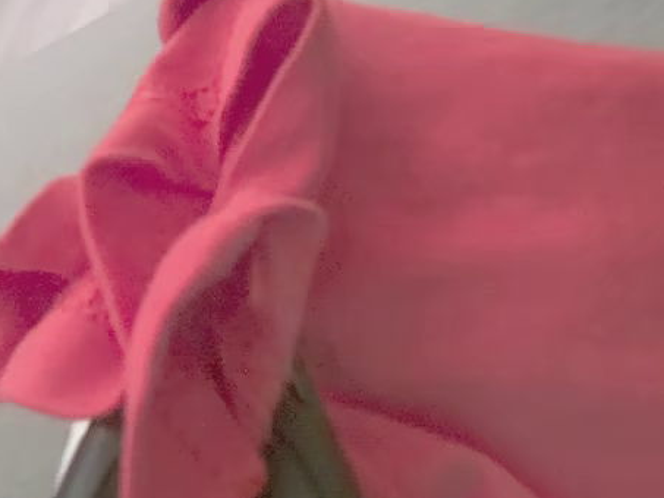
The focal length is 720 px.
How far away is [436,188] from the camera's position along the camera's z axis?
13.1cm

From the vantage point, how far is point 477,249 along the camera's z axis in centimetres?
12.7

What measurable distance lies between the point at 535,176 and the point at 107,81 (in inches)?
13.24

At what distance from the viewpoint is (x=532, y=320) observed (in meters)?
0.125

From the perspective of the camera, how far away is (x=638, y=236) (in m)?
0.133

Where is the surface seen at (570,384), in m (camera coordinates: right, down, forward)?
(0.037, 0.022, 0.124)

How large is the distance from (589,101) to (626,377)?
50mm

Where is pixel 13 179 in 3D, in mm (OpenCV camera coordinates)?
(-192, -42, 413)

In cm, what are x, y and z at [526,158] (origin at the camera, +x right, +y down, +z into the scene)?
(3.4, -1.6, 13.5)

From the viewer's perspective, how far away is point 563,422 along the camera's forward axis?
0.123 meters

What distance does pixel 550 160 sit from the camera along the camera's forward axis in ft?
0.444

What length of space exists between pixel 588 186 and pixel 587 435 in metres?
0.042

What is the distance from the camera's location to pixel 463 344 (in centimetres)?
12.3

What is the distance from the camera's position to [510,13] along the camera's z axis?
0.843 feet

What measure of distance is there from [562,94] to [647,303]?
0.132 ft

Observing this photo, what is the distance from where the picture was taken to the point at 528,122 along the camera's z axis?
0.452 feet
